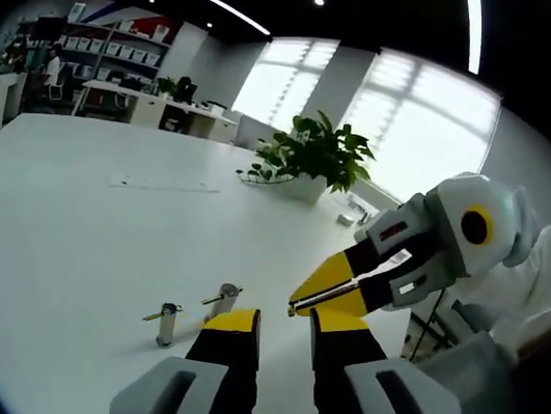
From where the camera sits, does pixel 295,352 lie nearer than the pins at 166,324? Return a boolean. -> false
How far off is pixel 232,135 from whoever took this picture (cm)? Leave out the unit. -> 326.1
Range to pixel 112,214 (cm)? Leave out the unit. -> 29.4
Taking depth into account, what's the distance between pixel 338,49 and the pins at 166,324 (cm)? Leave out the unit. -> 368.9
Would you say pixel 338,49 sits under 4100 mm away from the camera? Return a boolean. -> true
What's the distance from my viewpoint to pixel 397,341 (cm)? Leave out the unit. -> 32.0
